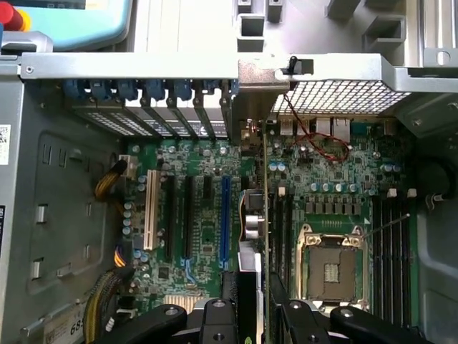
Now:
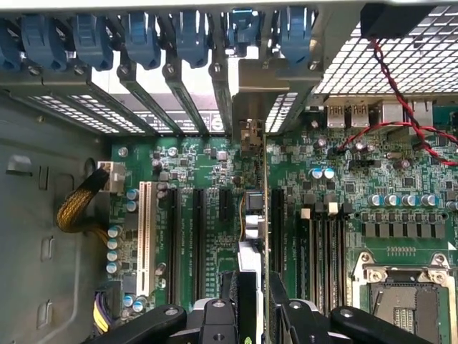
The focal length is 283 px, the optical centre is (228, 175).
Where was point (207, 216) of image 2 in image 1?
[195, 196]
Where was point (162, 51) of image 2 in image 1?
[166, 90]
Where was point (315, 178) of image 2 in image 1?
[271, 170]
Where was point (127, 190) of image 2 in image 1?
[138, 176]
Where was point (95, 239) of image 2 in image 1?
[115, 210]
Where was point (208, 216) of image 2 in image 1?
[196, 196]
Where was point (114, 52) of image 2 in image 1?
[138, 90]
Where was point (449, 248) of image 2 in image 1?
[365, 222]
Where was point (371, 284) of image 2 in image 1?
[309, 246]
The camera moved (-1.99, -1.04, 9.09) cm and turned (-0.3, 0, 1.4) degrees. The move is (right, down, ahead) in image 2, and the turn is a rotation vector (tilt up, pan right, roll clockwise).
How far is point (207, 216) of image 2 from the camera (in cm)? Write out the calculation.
In image 1: (195, 196)
Lens distortion: small
With the camera's turn undone = (195, 196) rotated by (0.3, 0, -1.4) degrees = (196, 195)
Disparity in y = 195 - 216 = -21 px
Pixels from centre = 195 - 175 = 20 px
Depth = (focal length × move down - pixels from centre × move ahead) / disparity = (283 × (-1.04) - 20 × 9.09) / (-21) = (-294.32 - 181.8) / (-21) = -476.12 / (-21) = 22.7 cm
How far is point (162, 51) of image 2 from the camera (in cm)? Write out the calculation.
In image 1: (166, 90)
Lens distortion: small
With the camera's turn undone = (166, 90) rotated by (0.3, 0, -1.4) degrees = (164, 90)
Disparity in y = 90 - 51 = 39 px
Pixels from centre = 90 - 175 = -85 px
Depth = (focal length × move down - pixels from centre × move ahead) / disparity = (283 × (-1.04) - (-85) × 9.09) / 39 = (-294.32 - (-772.65)) / 39 = 478.33 / 39 = 12.3 cm
